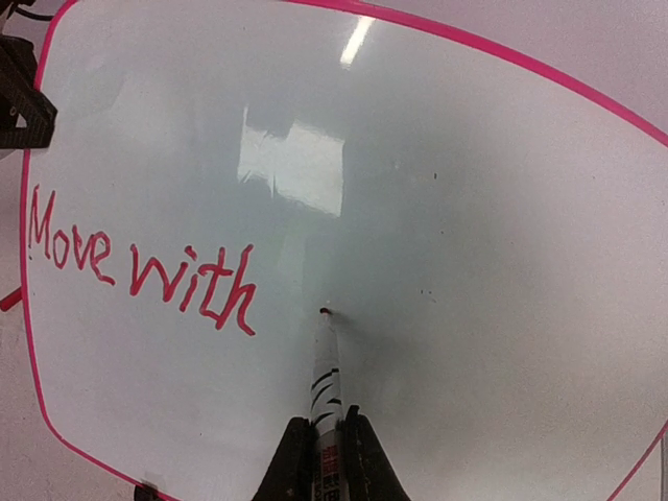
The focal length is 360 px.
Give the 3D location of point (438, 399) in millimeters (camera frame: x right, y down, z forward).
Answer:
(54, 70, 158)

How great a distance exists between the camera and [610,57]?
0.110 meters

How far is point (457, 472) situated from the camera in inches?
6.75

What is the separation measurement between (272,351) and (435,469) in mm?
116

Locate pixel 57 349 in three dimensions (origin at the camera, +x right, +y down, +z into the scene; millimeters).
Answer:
(-168, 60, 177)

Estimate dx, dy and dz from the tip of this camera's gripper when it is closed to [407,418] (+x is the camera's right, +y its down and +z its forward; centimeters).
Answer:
(3.8, 3.0, 6.8)

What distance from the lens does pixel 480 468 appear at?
0.170 meters

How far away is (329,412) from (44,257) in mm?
181

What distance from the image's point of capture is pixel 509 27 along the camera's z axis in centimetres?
11.4

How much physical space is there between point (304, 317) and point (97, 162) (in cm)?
12.2

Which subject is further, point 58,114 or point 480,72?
point 58,114

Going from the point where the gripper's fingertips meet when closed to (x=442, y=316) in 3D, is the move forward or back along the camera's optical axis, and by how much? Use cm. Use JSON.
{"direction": "forward", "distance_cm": 5.2}

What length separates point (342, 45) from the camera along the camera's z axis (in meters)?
0.124

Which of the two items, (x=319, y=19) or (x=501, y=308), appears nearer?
(x=319, y=19)

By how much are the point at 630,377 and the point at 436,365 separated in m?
0.126

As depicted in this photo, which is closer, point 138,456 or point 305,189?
point 305,189

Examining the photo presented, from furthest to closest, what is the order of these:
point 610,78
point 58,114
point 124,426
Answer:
1. point 124,426
2. point 58,114
3. point 610,78

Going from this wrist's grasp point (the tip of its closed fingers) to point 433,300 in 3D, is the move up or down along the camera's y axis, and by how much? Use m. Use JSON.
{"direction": "up", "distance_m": 0.032}

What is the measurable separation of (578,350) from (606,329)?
1.9 centimetres

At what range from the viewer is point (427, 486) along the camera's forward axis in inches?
6.94

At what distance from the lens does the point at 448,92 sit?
0.409 ft

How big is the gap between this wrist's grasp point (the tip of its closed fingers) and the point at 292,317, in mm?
66

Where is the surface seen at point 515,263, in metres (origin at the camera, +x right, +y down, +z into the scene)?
(0.079, 0.004, 0.137)

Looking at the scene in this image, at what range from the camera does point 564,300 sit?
0.455 ft

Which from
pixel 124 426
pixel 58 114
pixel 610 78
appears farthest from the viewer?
pixel 124 426

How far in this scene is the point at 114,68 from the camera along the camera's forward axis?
13.1cm

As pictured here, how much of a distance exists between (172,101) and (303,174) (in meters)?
0.065
